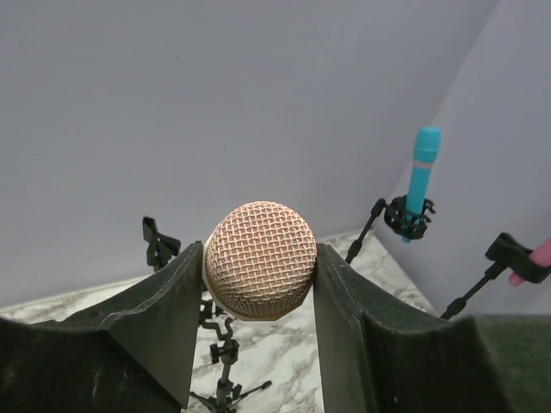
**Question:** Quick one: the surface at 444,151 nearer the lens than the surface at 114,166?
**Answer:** Nope.

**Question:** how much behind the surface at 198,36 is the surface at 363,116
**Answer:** 25.2 centimeters.

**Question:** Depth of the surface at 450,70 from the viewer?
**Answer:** I'd say 75.5 centimeters.

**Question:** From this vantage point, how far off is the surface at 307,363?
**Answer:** Maybe 70.3 centimeters.

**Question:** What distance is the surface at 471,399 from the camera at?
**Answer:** Its depth is about 3.5 centimeters.

